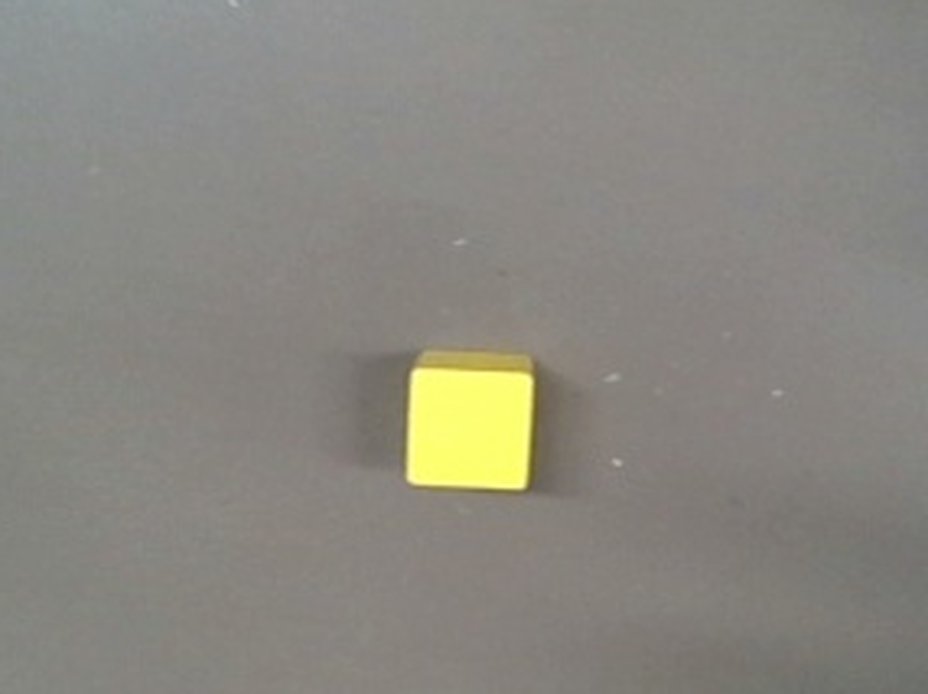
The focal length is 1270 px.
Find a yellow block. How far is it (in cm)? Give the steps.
Position in the image: (473, 399)
Edge pixels: (470, 353), (470, 487)
Span in pixels = 487 − 353 = 134 px
Physical span ≈ 5.5 cm
Depth = focal length × physical span / span in pixels = 1270 × 5.5 / 134 = 52.1 cm
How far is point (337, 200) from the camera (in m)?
0.55
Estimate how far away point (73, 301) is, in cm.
56.2
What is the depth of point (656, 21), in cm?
53.4
